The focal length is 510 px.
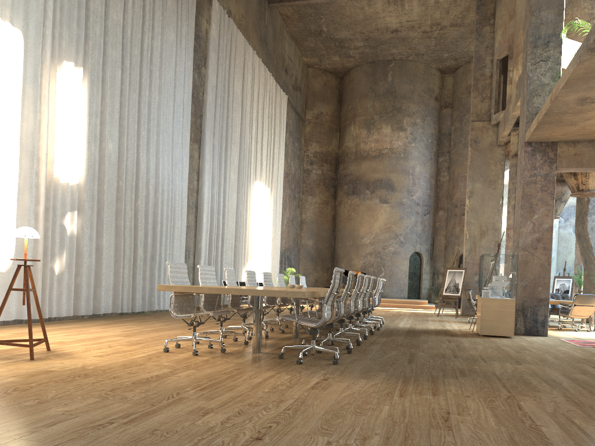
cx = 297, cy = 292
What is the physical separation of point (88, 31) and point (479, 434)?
9.53 metres

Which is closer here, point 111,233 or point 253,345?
point 253,345

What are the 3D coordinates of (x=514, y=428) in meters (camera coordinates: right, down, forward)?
(1.33, 0.84, 3.14)

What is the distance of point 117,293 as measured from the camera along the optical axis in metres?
10.3

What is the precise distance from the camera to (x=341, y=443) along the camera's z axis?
8.82 ft

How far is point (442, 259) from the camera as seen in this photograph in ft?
83.3

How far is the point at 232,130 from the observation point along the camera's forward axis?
15777mm

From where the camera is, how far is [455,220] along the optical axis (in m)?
24.5

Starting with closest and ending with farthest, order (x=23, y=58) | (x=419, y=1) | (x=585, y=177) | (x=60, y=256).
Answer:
(x=23, y=58), (x=60, y=256), (x=585, y=177), (x=419, y=1)

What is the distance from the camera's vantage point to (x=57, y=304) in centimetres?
871

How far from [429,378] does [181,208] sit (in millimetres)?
9525

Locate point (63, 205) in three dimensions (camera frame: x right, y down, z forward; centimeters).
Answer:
(-400, -148, 871)

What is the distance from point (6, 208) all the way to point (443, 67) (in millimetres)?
22563

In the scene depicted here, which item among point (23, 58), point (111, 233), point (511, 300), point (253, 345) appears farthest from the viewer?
point (111, 233)

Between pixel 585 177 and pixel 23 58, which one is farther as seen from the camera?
pixel 585 177

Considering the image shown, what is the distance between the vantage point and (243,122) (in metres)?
16.6

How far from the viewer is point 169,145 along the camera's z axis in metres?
12.1

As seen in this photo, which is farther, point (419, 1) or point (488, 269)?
point (488, 269)

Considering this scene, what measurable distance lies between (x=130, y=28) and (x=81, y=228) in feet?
14.2

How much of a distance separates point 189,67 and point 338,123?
48.2 ft

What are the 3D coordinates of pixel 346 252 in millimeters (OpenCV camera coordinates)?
(2393, -1930, 25188)

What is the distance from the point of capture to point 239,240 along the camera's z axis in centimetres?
1671

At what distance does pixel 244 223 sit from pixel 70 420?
14530 millimetres
